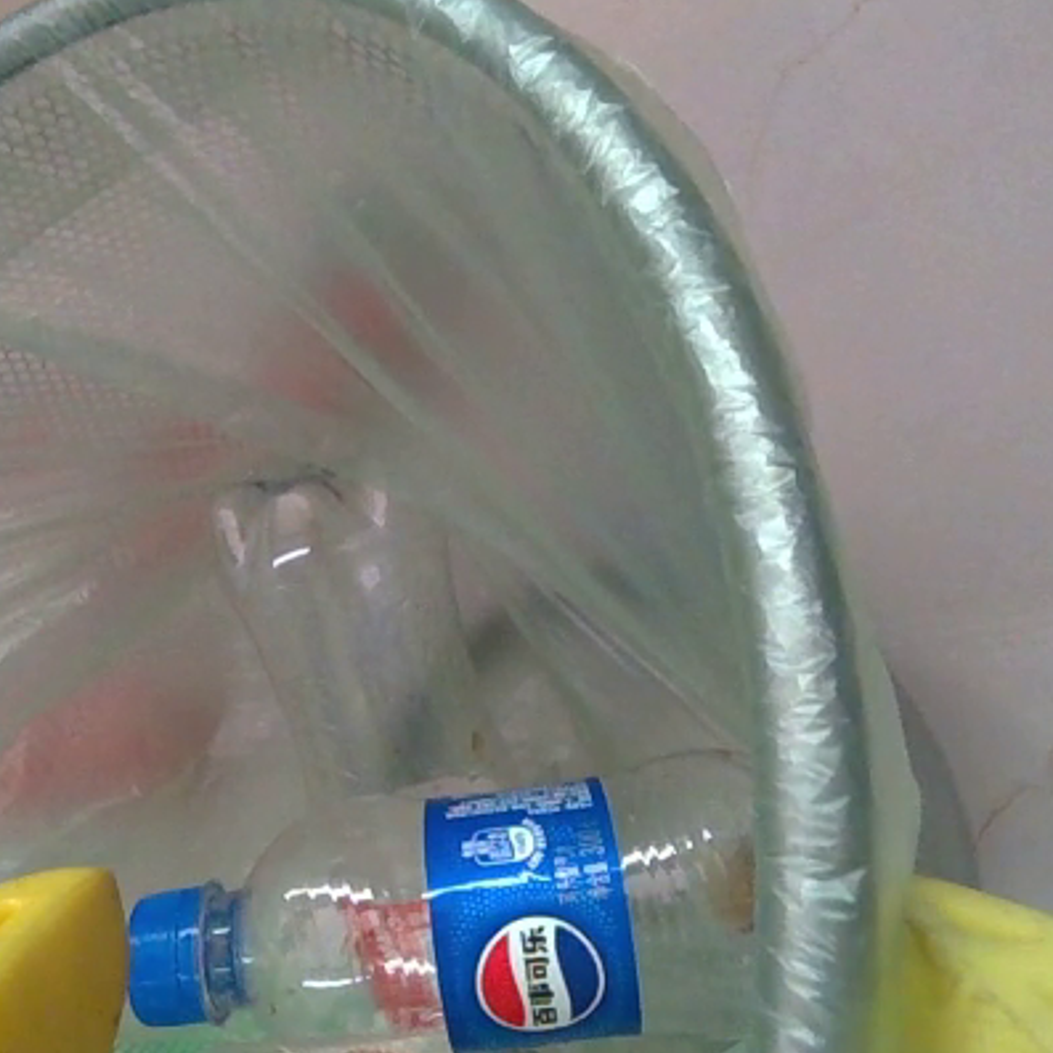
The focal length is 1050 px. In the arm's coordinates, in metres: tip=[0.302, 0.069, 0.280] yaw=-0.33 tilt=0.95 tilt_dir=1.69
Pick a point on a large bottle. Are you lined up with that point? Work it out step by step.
Large bottle: at (555, 913)
Spot straight below the gripper: (935, 931)
Error right in the image ~ -0.052 m
Error up in the image ~ 0.002 m
Image right, in the arm's axes = (cos(yaw), sin(yaw)) = (cos(-0.33), sin(-0.33)) = (0.946, -0.324)
Image up, in the arm's axes = (-sin(yaw), cos(yaw)) = (0.324, 0.946)
Move = error right * image right + error up * image up = -0.052 * (0.946, -0.324) + 0.002 * (0.324, 0.946) = (-0.049, 0.019) m
Target = tip + move = (0.302, 0.069) + (-0.049, 0.019) = (0.253, 0.088) m
Distance to move = sqrt((-0.049)**2 + 0.019**2) = 0.053 m
Lined up (within 0.02 m)? 0.053 >= 0.02, so no
